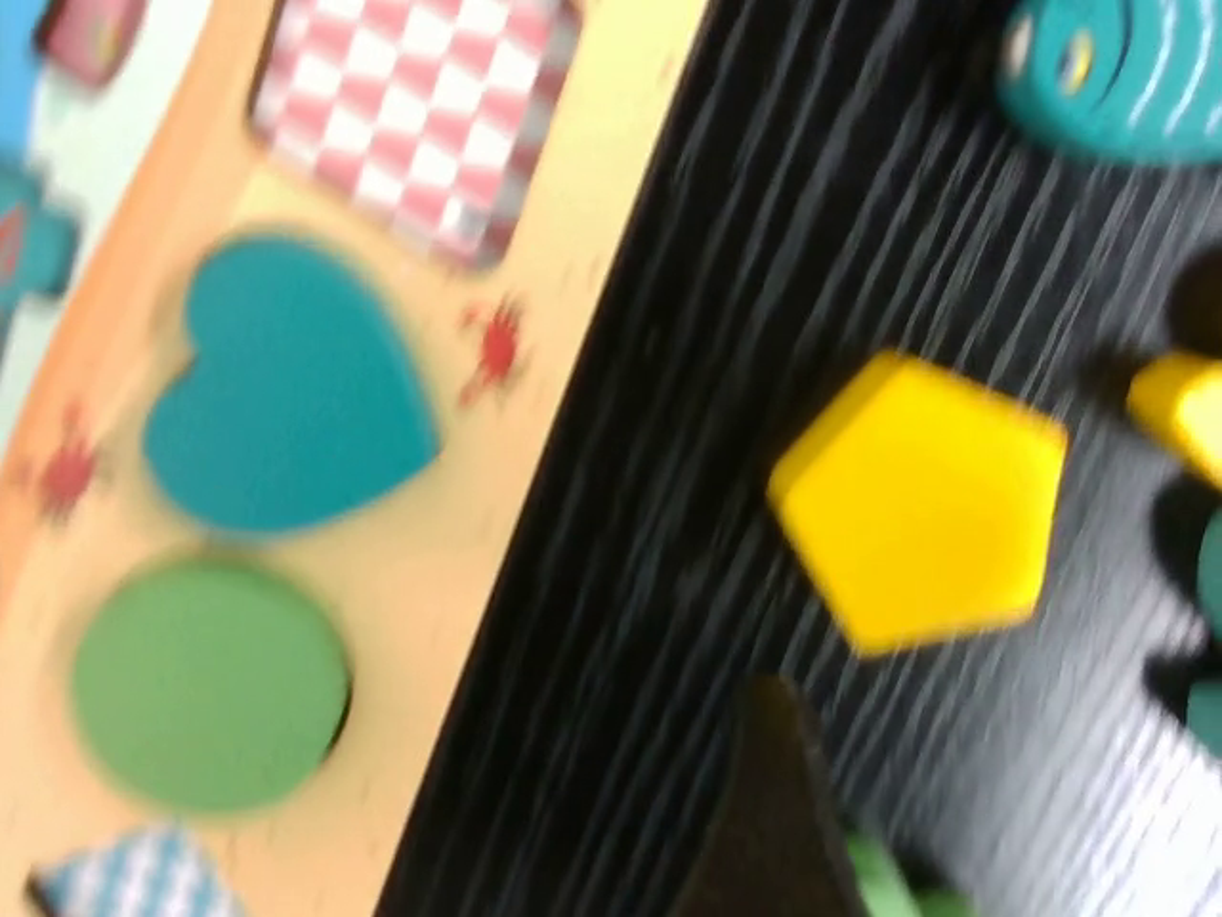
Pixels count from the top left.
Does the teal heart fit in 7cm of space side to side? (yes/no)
yes
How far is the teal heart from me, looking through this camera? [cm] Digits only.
14
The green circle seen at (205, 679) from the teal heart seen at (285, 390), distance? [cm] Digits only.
4
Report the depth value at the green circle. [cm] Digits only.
15
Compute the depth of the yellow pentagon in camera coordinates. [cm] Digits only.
14
